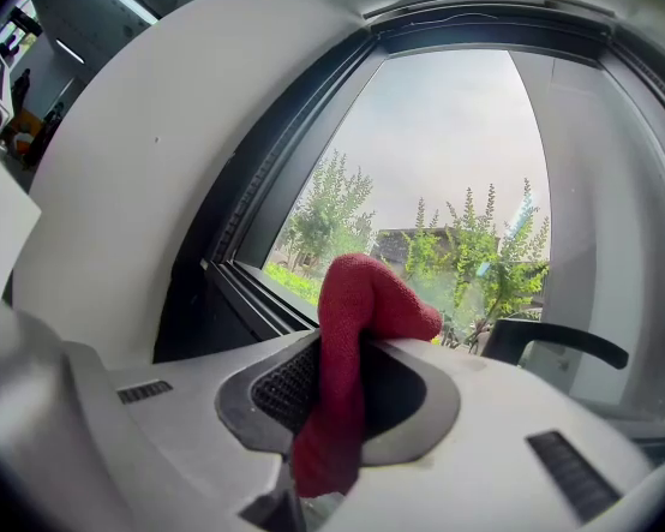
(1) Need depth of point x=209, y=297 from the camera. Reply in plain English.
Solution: The depth is 23.2 cm.
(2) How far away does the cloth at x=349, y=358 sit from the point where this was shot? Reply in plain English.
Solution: About 8.7 cm from the camera.
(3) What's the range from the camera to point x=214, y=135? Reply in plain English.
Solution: I'd estimate 20.3 cm.
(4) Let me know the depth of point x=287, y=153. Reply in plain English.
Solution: Estimated at 26.1 cm.
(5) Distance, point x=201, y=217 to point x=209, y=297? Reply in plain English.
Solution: About 11.7 cm, straight-line.
